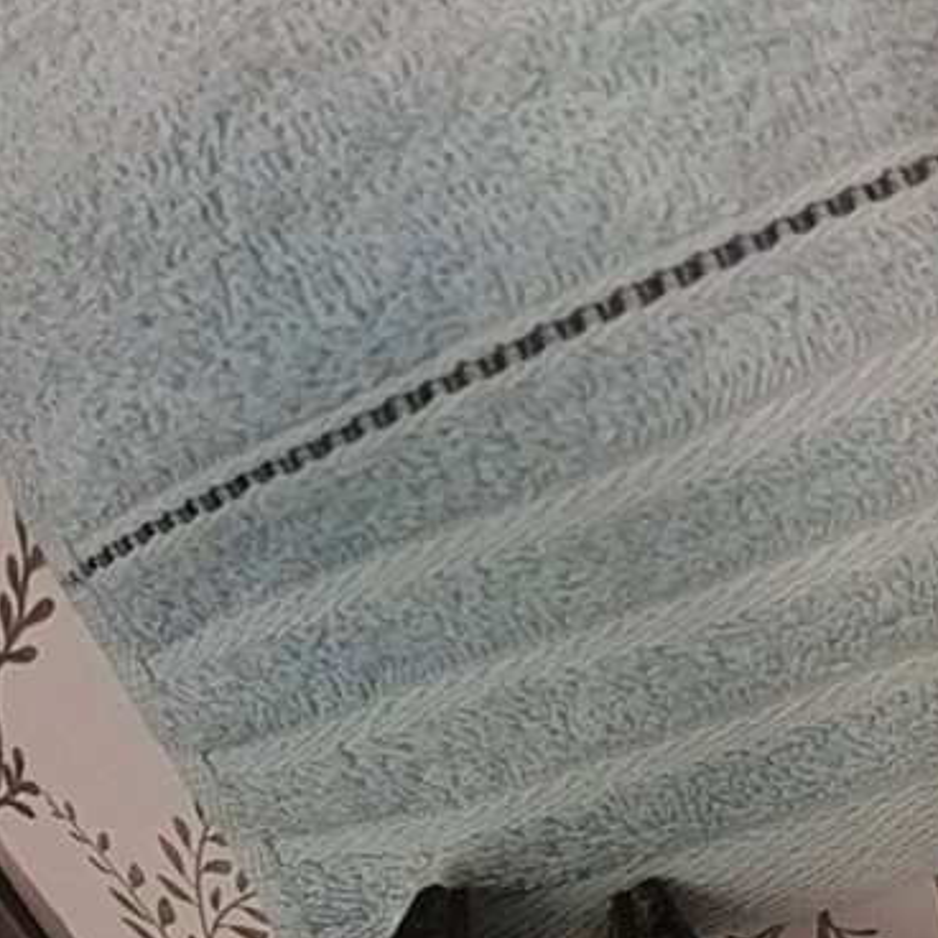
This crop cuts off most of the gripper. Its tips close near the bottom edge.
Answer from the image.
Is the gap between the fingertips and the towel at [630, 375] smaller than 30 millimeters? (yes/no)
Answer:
no
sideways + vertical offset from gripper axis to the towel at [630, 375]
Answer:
right: 8 millimeters, then up: 63 millimeters
